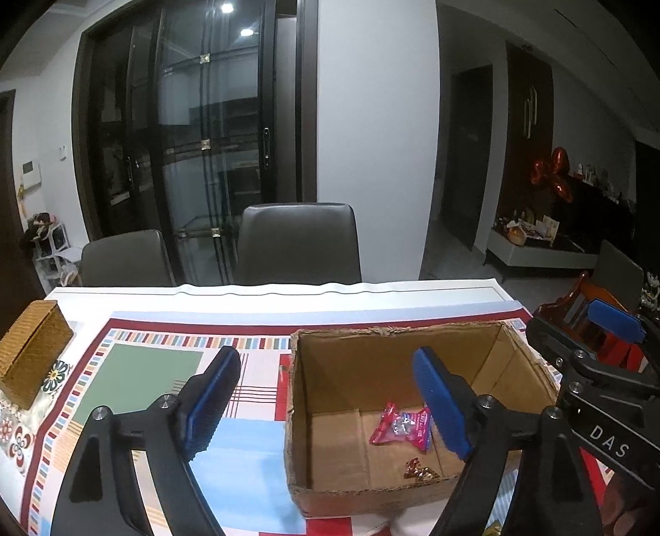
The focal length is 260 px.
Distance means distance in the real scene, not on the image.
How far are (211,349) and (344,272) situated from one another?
1.646 ft

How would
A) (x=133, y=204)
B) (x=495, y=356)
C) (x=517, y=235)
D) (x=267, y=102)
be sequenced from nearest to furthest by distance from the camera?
(x=495, y=356) < (x=267, y=102) < (x=133, y=204) < (x=517, y=235)

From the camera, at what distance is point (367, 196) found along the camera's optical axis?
1223mm

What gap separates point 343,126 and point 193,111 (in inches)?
31.32

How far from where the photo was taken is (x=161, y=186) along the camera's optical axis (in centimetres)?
120.7

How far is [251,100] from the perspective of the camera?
41.49 inches

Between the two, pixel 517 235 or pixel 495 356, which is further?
pixel 517 235

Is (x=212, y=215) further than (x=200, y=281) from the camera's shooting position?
No

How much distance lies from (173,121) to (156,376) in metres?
1.341

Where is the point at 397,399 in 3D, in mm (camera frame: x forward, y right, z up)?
(283, 84, -160)

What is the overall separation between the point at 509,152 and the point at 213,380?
260.7cm

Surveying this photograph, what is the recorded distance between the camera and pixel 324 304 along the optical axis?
51.7 centimetres

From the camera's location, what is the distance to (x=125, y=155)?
1.114 metres

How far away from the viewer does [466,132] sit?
7.918 feet

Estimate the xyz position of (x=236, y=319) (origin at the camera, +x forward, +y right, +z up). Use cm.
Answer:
(46.9, -18.0, -9.7)

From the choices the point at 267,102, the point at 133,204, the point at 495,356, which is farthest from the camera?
the point at 133,204

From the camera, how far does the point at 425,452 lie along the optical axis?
0.236m

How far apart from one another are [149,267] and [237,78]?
102.5 cm

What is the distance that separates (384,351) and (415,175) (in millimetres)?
1140

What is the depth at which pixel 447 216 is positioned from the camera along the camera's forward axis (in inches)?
123.89

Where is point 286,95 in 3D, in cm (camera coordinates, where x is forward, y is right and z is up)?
(105.3, -20.6, 84.8)

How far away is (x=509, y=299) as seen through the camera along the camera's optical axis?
0.532 m

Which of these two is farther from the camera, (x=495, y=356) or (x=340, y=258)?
(x=340, y=258)
